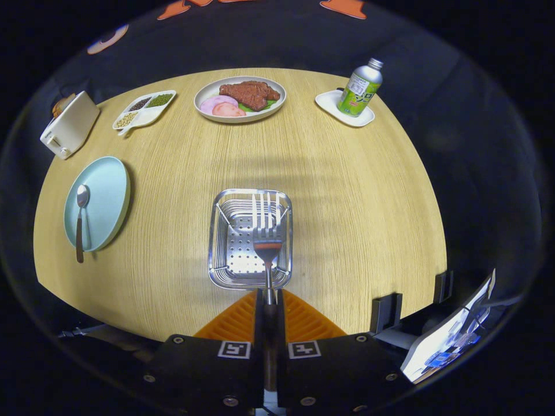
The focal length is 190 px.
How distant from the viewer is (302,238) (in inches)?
11.35

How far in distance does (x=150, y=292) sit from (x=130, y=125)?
1.431ft

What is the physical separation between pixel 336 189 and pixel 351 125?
190 mm

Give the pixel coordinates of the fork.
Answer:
[267,242]

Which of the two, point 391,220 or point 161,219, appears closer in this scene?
point 161,219

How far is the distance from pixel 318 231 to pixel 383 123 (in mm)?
375

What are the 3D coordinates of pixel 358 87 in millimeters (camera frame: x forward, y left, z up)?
(292, -172, 292)

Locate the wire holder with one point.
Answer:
(222, 231)

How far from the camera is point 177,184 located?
0.296 meters

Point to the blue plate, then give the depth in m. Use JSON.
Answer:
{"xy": [110, 190], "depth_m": 0.266}

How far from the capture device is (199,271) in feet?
0.837

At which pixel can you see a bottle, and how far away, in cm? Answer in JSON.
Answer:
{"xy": [360, 88], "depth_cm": 29.0}

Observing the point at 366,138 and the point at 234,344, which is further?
the point at 366,138

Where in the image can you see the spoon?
[80,237]

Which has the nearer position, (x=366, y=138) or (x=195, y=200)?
(x=195, y=200)

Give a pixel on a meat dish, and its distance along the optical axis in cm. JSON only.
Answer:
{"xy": [202, 107], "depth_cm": 34.0}

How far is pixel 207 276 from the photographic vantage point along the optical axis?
25.5cm

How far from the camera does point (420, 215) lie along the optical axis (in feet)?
1.065

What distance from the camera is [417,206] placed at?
329mm

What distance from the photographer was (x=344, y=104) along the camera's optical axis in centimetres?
35.4

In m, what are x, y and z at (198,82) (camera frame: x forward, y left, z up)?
(0.409, 0.229, 0.435)

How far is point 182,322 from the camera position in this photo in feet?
0.728

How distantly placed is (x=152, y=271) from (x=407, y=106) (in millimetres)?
1037
